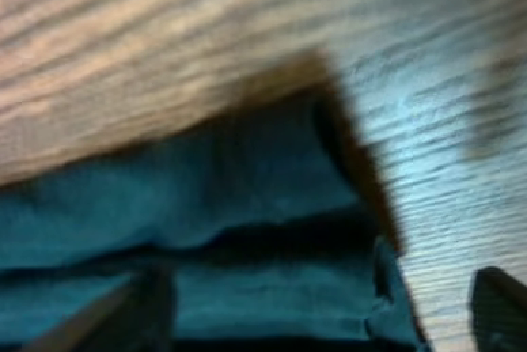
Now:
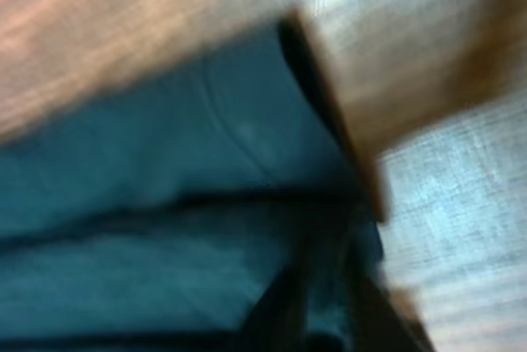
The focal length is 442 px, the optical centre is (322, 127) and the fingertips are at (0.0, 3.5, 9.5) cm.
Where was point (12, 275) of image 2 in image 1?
[29, 303]
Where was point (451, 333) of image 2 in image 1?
[451, 348]
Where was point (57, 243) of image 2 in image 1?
[79, 278]
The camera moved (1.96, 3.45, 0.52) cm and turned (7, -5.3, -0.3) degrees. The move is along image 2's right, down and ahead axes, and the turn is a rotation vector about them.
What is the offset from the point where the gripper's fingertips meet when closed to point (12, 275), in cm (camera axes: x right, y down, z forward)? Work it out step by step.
In image 1: (29, 303)
Lens distortion: small
Corrected for the turn = (29, 303) rotated by (-7, 5.3, 0.3) degrees = (69, 355)
Parallax in y = 355 - 275 = 80 px
Pixels from centre = 355 - 127 = 228 px
Depth = (focal length * move down - pixels from centre * move ahead) / parallax = (442 * 3.45 - 228 * 0.52) / 80 = (1524.9 - 118.56) / 80 = 1406.34 / 80 = 17.6 cm
Right of the camera = (x - centre x) * depth / focal length = (12 - 322) * 17.6 / 442 = -12.3 cm
Down from the camera = (y - centre y) * depth / focal length = (275 - 127) * 17.6 / 442 = 5.9 cm
From the fingertips = (right, down, depth) - fingertips = (-12.3, 5.9, 17.6) - (0.0, 3.5, 9.5) = (-12.3, 2.4, 8.1) cm
Would the fingertips close on that exact spot? no
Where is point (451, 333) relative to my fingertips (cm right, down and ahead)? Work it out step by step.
In image 1: (451, 348)
Lens distortion: small
Corrected for the turn = (451, 348) rotated by (-7, 5.3, 0.3) degrees = (507, 430)
Parallax in y = 430 - 333 = 97 px
Pixels from centre = 430 - 127 = 303 px
Depth = (focal length * move down - pixels from centre * move ahead) / parallax = (442 * 3.45 - 303 * 0.52) / 97 = (1524.9 - 157.56) / 97 = 1367.34 / 97 = 14.1 cm
Right of the camera = (x - centre x) * depth / focal length = (451 - 322) * 14.1 / 442 = 4.1 cm
Down from the camera = (y - centre y) * depth / focal length = (333 - 127) * 14.1 / 442 = 6.6 cm
From the fingertips = (right, down, depth) - fingertips = (4.1, 6.6, 14.1) - (0.0, 3.5, 9.5) = (4.1, 3.1, 4.6) cm
Would the fingertips close on that exact spot? no
